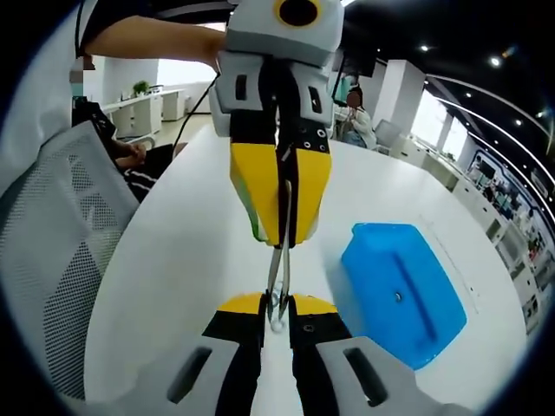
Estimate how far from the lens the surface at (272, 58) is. 99 millimetres
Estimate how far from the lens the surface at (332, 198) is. 327 millimetres
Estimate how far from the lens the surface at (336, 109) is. 1912 millimetres
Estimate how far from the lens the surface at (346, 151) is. 602 millimetres
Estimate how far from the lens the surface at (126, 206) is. 199 millimetres
